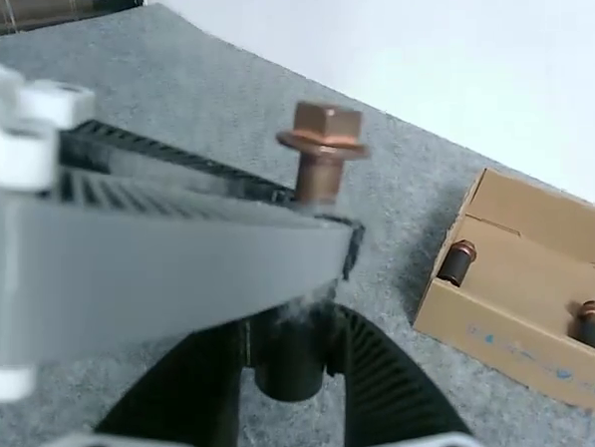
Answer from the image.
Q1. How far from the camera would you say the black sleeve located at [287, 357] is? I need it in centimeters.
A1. approximately 11.6 cm

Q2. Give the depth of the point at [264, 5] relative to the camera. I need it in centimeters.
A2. approximately 57.8 cm

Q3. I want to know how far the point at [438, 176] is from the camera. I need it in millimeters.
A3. approximately 465 mm

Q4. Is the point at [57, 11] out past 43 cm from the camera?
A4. yep

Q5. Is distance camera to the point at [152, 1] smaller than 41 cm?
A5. nope

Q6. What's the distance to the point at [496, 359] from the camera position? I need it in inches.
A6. approximately 11.3 in

